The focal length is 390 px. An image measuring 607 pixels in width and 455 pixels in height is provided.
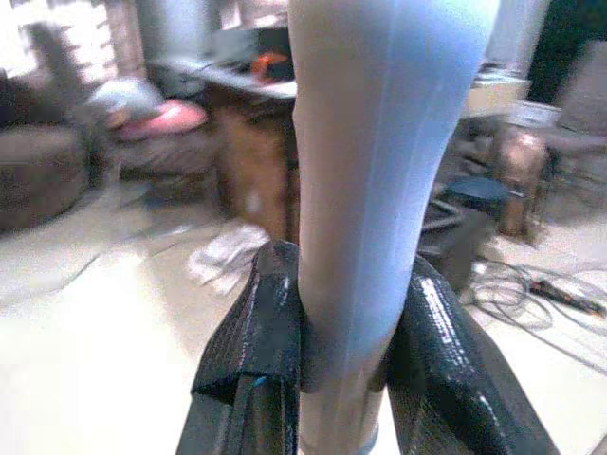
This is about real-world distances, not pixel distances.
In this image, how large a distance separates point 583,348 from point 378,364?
1.36 m

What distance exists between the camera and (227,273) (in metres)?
1.38

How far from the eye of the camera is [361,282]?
6.1cm

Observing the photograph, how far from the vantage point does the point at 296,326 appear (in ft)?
0.20

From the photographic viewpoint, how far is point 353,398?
78 mm

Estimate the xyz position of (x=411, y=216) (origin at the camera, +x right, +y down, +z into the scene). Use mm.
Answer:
(16, -2, 60)

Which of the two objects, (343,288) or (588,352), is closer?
(343,288)

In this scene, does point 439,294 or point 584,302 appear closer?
point 439,294

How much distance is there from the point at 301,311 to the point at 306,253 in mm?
11

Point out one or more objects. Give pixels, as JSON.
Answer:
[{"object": "handle", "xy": [379, 170]}]

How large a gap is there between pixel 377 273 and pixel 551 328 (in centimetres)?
139.3

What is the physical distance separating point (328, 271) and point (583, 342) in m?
1.40

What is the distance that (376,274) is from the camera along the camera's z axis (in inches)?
2.36

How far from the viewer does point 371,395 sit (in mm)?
84

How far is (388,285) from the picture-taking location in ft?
0.20

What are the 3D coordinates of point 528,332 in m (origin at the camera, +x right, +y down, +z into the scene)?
(0.684, 0.310, 1.184)

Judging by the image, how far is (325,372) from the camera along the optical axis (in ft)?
0.24
